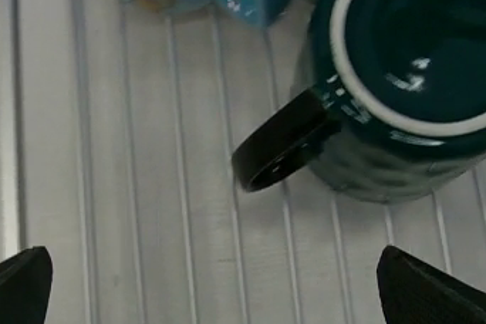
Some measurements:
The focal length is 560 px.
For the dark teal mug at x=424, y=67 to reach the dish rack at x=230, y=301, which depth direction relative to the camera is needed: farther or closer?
farther
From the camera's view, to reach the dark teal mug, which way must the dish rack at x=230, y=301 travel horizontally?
right
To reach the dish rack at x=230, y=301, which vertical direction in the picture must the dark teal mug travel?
down
